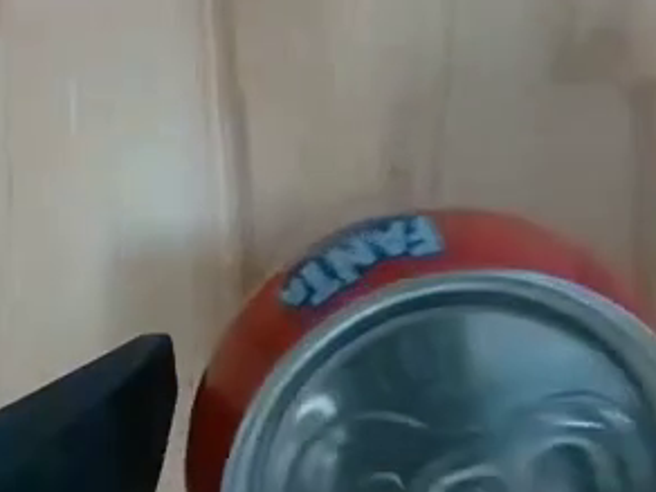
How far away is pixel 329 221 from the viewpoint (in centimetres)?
19.2

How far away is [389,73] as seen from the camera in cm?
19.0

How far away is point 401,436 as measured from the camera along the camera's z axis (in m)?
0.097

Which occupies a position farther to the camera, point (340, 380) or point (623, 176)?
point (623, 176)

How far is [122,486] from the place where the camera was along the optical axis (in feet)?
0.294

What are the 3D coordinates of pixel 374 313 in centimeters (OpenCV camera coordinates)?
(0.6, 0.9, 9.3)

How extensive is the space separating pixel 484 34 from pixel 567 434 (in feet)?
0.408

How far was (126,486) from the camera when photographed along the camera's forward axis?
0.091 meters

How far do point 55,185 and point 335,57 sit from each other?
79 mm

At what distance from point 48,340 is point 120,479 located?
11.4 centimetres

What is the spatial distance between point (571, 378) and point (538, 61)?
119mm

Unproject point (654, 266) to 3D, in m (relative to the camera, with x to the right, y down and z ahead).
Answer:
(0.090, 0.006, 0.196)

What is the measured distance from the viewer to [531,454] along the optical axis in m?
0.096

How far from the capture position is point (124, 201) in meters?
0.191

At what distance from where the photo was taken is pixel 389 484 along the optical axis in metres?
0.098

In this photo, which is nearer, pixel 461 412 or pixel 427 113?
pixel 461 412

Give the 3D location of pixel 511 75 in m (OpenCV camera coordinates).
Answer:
(0.048, -0.045, 0.191)

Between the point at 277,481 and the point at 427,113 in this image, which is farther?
the point at 427,113

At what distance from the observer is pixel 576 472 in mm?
96

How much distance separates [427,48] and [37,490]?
0.150 metres

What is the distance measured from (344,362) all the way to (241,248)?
10.2 cm
